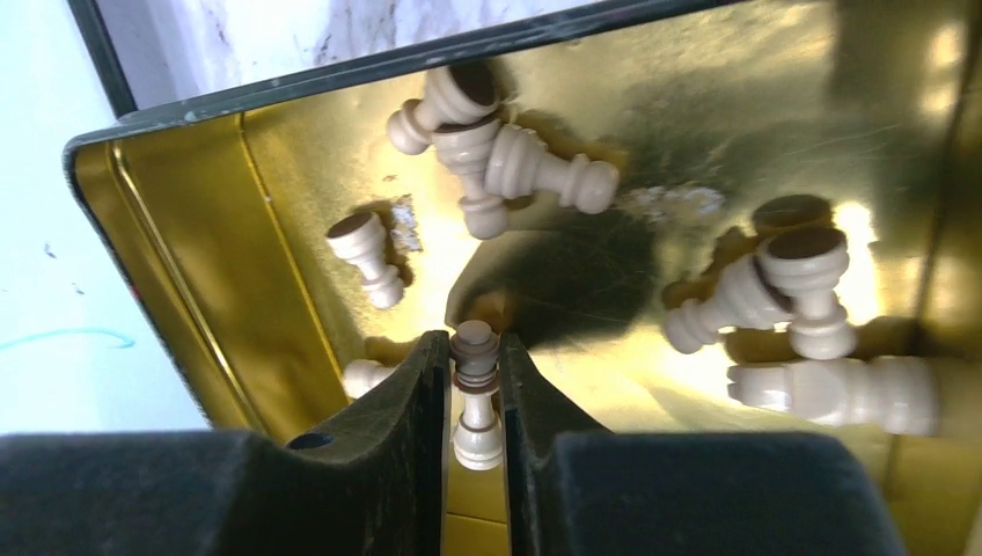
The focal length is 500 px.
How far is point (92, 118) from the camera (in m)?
0.132
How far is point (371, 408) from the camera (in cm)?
8.9
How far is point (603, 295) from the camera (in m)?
0.133
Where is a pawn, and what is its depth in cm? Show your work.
Position in the image: (356, 236)
Edge pixels: (347, 218), (391, 306)
Size in pixels = √((391 - 347)² + (306 - 218)²) = 98 px
Real size ≈ 2.8 cm
Depth = focal length × real size / size in pixels = 500 × 2.8 / 98 = 14.3 cm
